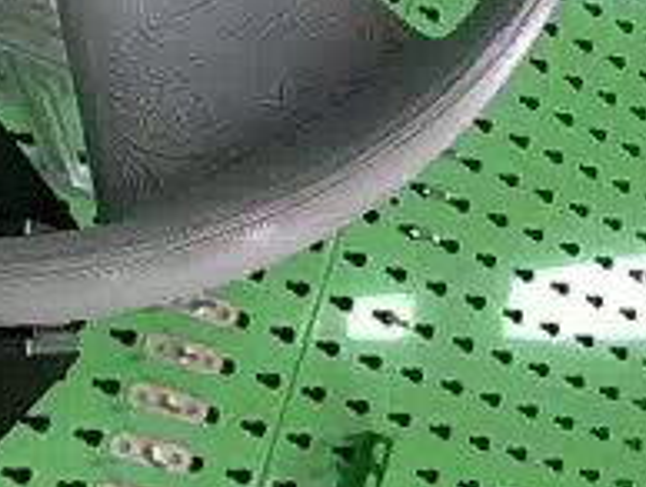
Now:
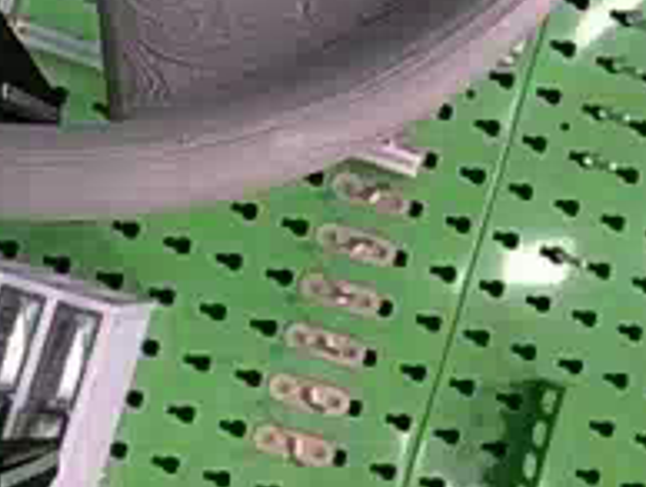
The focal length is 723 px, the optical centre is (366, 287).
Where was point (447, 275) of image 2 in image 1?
[287, 335]
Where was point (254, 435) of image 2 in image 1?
out of view
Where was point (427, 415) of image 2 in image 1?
[267, 468]
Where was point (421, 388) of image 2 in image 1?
[261, 442]
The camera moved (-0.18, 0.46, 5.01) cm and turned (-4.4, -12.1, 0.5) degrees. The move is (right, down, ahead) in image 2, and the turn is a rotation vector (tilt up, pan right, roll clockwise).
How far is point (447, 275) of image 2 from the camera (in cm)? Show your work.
In image 1: (287, 335)
Lens distortion: small
With the camera's turn undone = (287, 335) rotated by (4.4, 12.1, -0.5) degrees = (441, 279)
Disparity in x = 441 - 447 = -6 px, too small to triangulate
Depth ≈ 71.6 cm
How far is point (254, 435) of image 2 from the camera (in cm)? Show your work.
In image 1: out of view, so can't triangulate
Depth ≈ 68.4 cm
